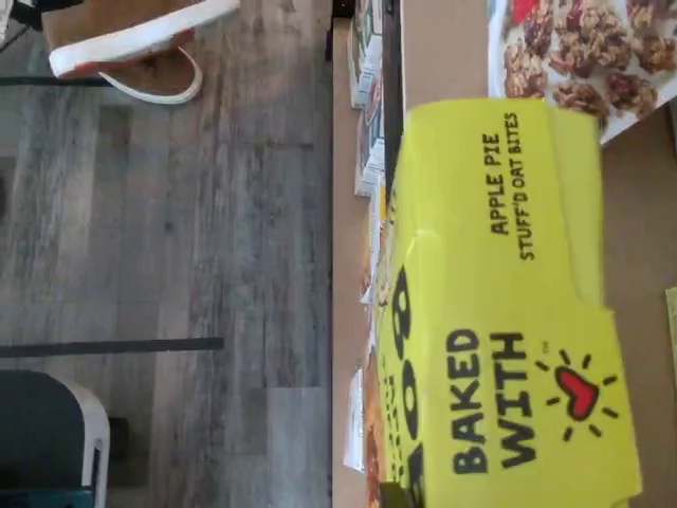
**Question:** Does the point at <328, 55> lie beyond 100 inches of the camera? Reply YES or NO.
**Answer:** NO.

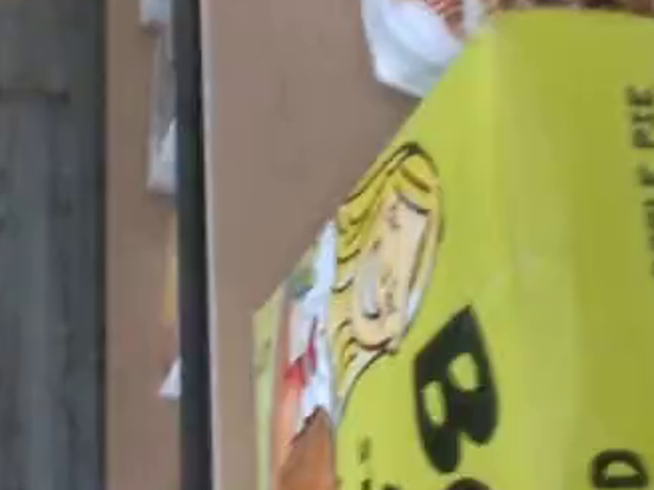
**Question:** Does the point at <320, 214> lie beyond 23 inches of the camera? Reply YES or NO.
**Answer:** NO.

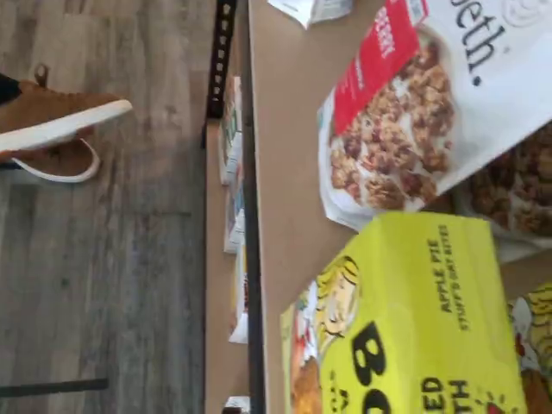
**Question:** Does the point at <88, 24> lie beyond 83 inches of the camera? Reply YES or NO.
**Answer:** NO.

